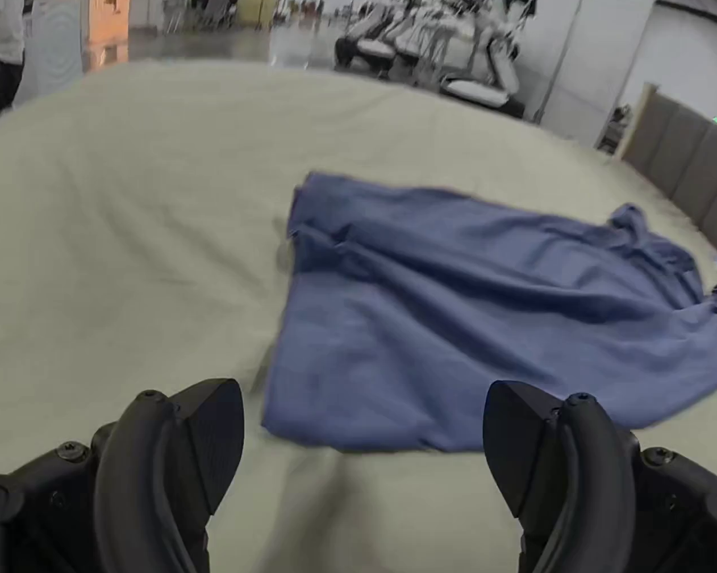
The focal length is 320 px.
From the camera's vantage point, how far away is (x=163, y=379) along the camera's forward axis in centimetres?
15.0

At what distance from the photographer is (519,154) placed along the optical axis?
1.843ft

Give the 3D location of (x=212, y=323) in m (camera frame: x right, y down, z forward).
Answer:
(-0.088, 0.024, 0.182)

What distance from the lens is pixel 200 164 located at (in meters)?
0.30

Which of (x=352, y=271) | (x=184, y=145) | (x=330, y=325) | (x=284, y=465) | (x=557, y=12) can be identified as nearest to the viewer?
(x=284, y=465)

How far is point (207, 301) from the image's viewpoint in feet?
0.63

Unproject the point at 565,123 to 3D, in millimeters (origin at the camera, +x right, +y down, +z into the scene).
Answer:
(2074, -1545, 2477)

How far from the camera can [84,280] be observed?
17.6 cm

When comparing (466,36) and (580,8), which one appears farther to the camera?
(466,36)

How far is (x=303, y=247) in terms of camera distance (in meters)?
0.23

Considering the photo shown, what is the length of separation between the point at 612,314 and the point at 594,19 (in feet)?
11.48

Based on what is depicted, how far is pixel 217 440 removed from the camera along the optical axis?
0.09m

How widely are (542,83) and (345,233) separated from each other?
12.685 feet

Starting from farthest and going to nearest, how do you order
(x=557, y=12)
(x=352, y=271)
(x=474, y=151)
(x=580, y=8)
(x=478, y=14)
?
1. (x=557, y=12)
2. (x=580, y=8)
3. (x=478, y=14)
4. (x=474, y=151)
5. (x=352, y=271)

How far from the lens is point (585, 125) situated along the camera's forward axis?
221.5 centimetres

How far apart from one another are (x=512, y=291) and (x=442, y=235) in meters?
0.09

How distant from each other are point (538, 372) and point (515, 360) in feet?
0.07

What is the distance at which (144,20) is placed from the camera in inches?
149.47

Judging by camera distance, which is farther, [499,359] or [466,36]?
[466,36]

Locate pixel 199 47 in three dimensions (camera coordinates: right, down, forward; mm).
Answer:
(-2402, -3432, 3471)

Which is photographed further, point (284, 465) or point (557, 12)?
point (557, 12)

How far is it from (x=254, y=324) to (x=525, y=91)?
4.19m

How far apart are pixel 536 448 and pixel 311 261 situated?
0.595 ft
